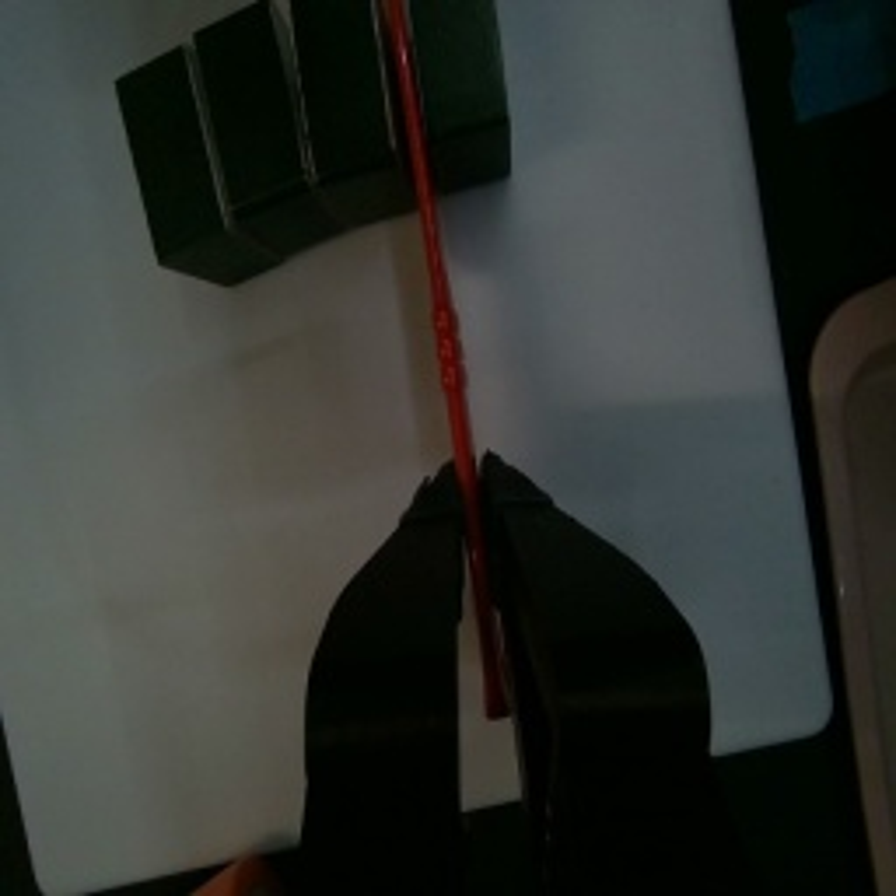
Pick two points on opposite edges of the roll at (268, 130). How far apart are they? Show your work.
Actual size ≈ 2.1 cm
Edges: (215, 145), (300, 122)
Size in pixels = √((300 − 215)² + (145 − 122)²) = 88 px
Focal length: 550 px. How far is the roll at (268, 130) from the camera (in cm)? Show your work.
Distance from the camera = focal length × actual size ÷ size in pixels = 550 × 2.1 ÷ 88 = 13.1 cm
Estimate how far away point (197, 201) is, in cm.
13.2
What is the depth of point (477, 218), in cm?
16.5
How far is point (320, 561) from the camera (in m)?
0.179
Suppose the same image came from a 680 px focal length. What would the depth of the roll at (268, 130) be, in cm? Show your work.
Distance from the camera = focal length × actual size ÷ size in pixels = 680 × 2.1 ÷ 88 = 16.2 cm
